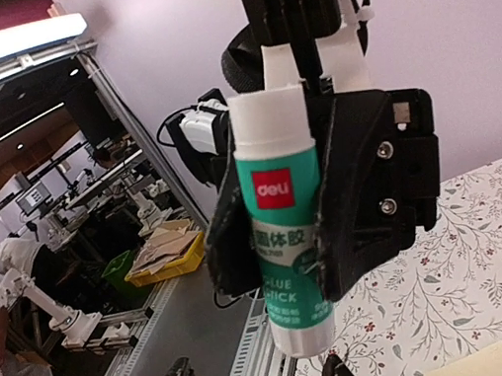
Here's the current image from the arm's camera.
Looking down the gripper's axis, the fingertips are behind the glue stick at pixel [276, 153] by 0.8 centimetres.
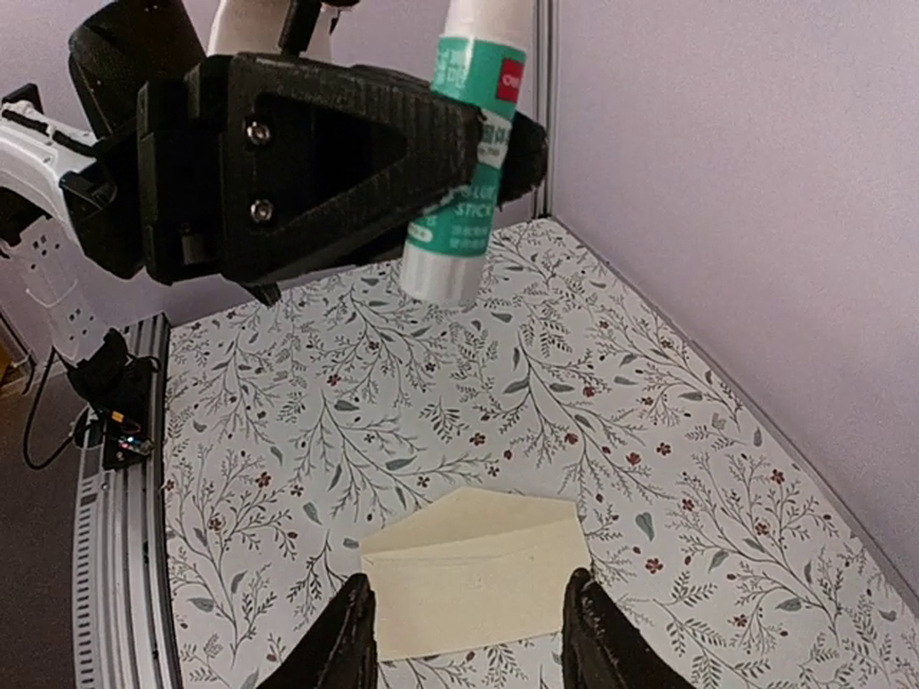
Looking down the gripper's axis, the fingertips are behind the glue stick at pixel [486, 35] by 4.2 centimetres.
